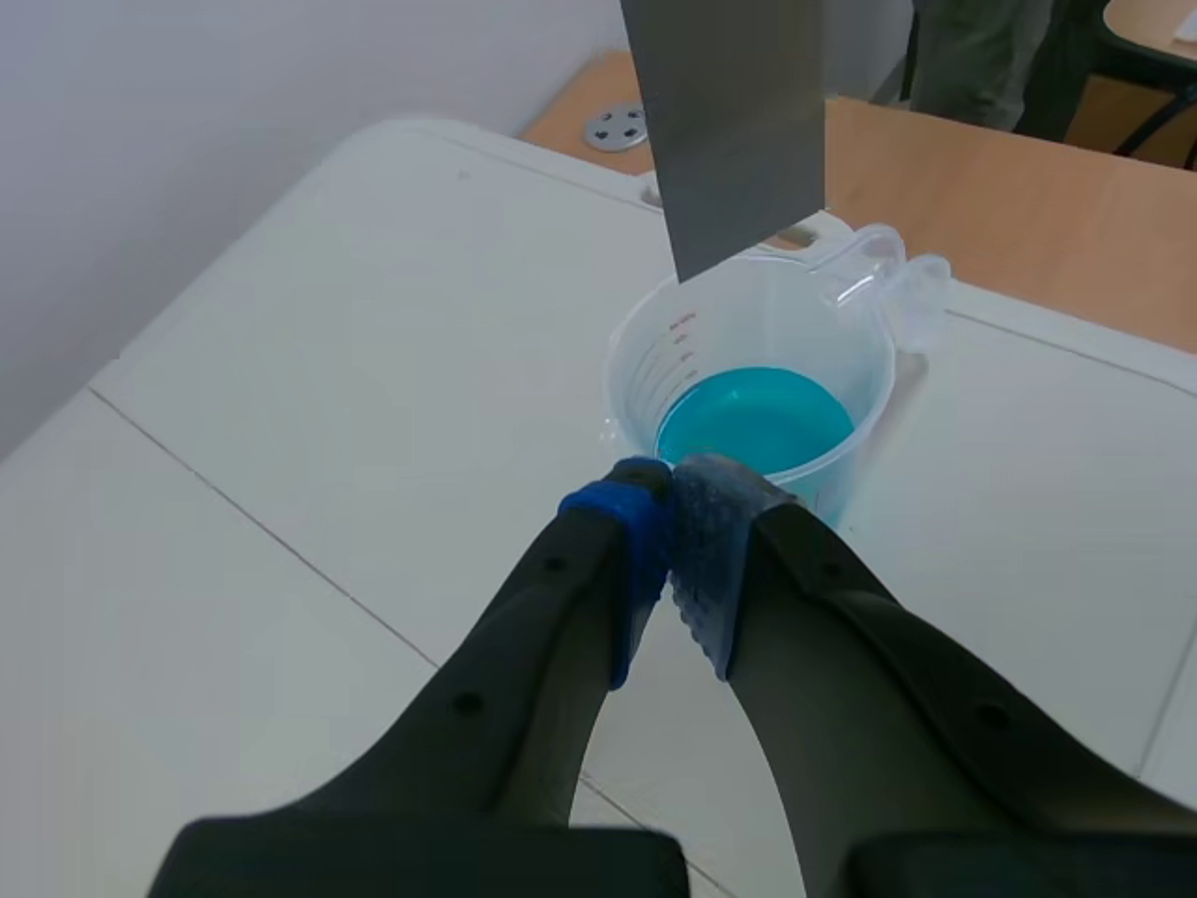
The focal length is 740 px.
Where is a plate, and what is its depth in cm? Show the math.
Pixel: (728, 116)
Edge pixels: (650, 141), (824, 137)
Size in pixels = sqrt((824 - 650)^2 + (141 - 137)^2) = 174 px
True size ≈ 5.0 cm
Distance = focal length * true size / size in pixels = 740 * 5.0 / 174 = 21.3 cm
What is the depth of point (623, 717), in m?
0.272
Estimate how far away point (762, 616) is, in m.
0.101
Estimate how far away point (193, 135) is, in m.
0.550
